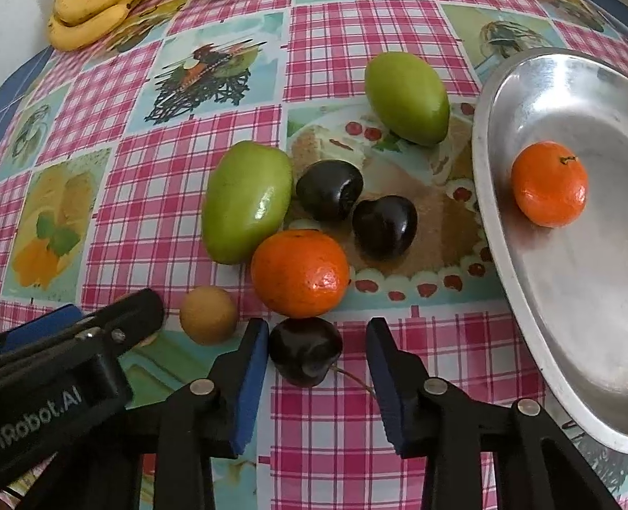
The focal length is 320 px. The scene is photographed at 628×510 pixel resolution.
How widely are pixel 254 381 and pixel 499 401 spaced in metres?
0.102

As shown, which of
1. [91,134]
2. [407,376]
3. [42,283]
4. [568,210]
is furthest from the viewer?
[91,134]

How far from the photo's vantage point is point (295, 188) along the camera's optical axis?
15.5 centimetres

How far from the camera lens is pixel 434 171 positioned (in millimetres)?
149

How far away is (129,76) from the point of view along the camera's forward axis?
0.219 m

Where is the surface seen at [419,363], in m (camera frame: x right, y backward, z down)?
(0.031, -0.087, 0.032)

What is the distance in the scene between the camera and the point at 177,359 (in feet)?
0.447

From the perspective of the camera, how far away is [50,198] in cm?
18.9

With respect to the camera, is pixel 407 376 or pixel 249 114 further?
pixel 249 114

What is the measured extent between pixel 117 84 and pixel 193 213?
0.597ft

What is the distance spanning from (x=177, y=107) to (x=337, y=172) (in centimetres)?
13.8

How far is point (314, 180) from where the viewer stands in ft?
0.437

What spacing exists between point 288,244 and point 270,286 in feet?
0.053

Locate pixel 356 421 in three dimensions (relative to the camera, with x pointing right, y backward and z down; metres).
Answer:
(0.017, -0.118, 0.068)

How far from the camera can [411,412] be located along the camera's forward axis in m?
0.069

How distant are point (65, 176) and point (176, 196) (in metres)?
0.126

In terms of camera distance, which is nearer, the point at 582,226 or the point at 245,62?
the point at 582,226

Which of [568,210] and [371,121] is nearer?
[568,210]

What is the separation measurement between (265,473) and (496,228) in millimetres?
135

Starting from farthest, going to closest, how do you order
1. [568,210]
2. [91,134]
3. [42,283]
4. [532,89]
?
[91,134] → [42,283] → [532,89] → [568,210]

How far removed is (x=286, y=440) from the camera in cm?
11.9

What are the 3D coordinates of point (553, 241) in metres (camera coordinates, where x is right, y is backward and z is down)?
(0.119, -0.127, -0.006)

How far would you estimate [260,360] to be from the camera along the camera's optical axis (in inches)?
4.14
